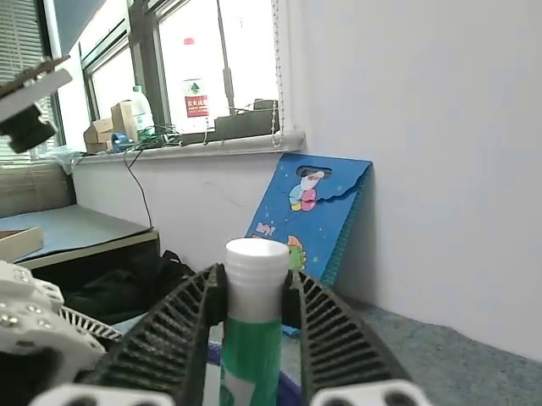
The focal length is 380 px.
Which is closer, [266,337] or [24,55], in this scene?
[266,337]

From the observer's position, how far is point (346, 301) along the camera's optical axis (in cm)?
60.3

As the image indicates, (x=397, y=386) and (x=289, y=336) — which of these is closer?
(x=397, y=386)

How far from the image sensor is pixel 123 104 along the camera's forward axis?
1.714 meters

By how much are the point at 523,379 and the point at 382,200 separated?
10.18 inches

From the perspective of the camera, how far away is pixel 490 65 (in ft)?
1.349

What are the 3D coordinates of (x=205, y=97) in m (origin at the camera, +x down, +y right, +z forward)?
(-0.319, -0.221, 1.148)

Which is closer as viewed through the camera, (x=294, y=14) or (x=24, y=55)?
(x=294, y=14)

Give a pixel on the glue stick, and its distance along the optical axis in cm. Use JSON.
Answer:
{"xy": [252, 347], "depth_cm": 12.3}

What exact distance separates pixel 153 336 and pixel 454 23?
47.9 centimetres

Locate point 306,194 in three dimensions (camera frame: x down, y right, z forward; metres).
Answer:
(-0.014, 0.042, 0.595)

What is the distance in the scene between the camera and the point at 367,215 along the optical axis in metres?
0.561

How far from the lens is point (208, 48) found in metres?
1.097

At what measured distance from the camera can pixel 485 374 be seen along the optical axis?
40.4 centimetres

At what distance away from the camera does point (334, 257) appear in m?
0.521

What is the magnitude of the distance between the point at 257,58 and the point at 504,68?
60.0 cm

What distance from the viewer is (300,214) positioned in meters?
0.587

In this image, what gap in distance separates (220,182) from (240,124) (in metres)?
0.143
